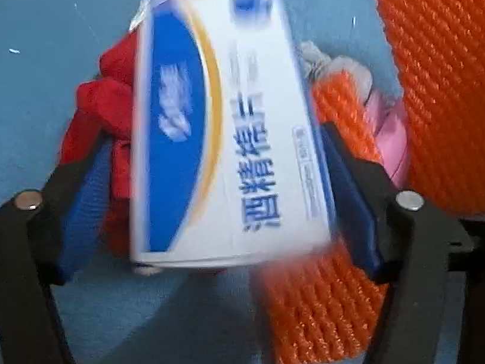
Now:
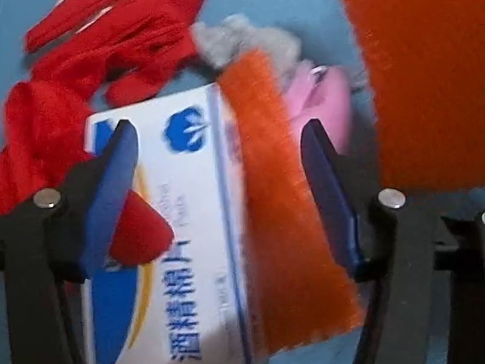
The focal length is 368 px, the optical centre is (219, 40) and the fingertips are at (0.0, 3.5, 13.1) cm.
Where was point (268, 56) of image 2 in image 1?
[350, 88]
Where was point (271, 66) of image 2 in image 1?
[354, 98]
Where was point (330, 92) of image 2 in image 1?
[397, 121]
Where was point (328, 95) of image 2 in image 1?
[396, 124]
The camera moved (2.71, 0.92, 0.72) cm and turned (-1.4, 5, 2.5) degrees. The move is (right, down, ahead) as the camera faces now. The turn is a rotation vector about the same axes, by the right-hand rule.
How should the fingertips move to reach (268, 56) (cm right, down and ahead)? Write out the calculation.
Same point in image 1: (350, 88)
Lens distortion: too large to triangulate
Depth by eye: about 18.3 cm
Right of the camera = (x - centre x) * depth / focal length = (268 - 219) * 18.3 / 368 = 2.4 cm
Down from the camera = (y - centre y) * depth / focal length = (56 - 40) * 18.3 / 368 = 0.8 cm
Offset = (right, down, depth) - fingertips = (2.4, 0.8, 18.3) - (0.0, 3.5, 13.1) = (2.4, -2.7, 5.2) cm
Would the fingertips close on that exact spot? no
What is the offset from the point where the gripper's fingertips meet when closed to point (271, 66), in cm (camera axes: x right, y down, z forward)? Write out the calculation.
Same point in image 1: (354, 98)
Lens distortion: too large to triangulate
Depth by eye: about 17.0 cm
Right of the camera = (x - centre x) * depth / focal length = (271 - 219) * 17.0 / 368 = 2.4 cm
Down from the camera = (y - centre y) * depth / focal length = (66 - 40) * 17.0 / 368 = 1.2 cm
Offset = (right, down, depth) - fingertips = (2.4, 1.2, 17.0) - (0.0, 3.5, 13.1) = (2.4, -2.3, 3.9) cm
Would the fingertips close on that exact spot? no
